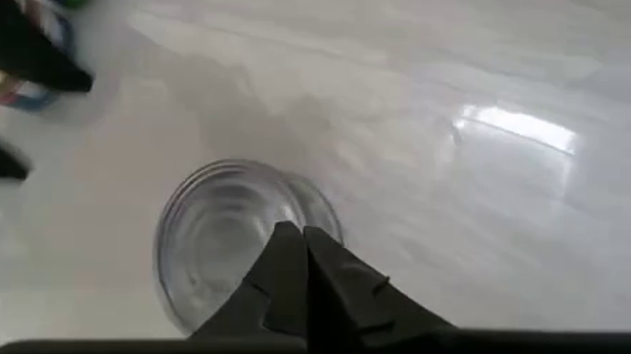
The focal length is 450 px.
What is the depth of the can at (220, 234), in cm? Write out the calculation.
Physical size ≈ 8.4 cm
Endpoints: (156, 275), (307, 181)
Apparent size = √((307 - 156)² + (275 - 181)²) = 178 px
Distance from the camera = focal length × physical size / apparent size = 450 × 8.4 / 178 = 21.2 cm
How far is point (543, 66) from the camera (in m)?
0.179
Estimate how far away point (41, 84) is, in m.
0.210
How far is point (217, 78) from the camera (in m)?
0.263
